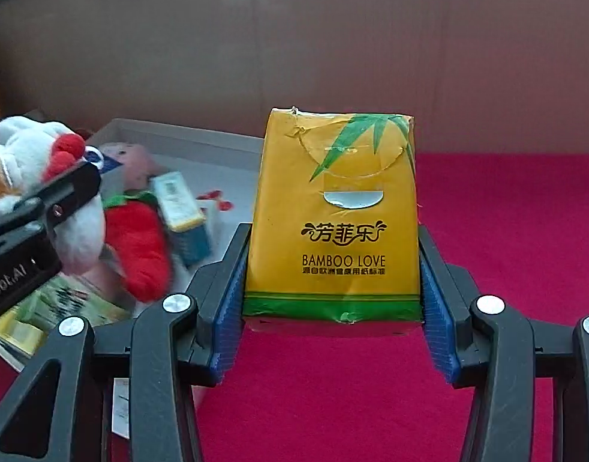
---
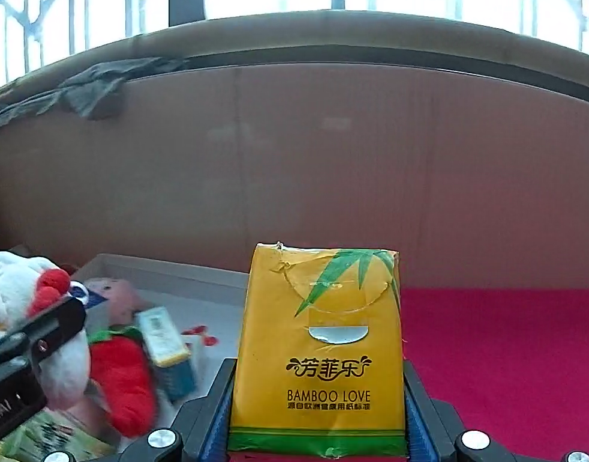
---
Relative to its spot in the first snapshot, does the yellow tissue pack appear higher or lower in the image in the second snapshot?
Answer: lower
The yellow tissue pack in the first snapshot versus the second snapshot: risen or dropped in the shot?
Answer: risen
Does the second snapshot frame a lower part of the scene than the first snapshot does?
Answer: no
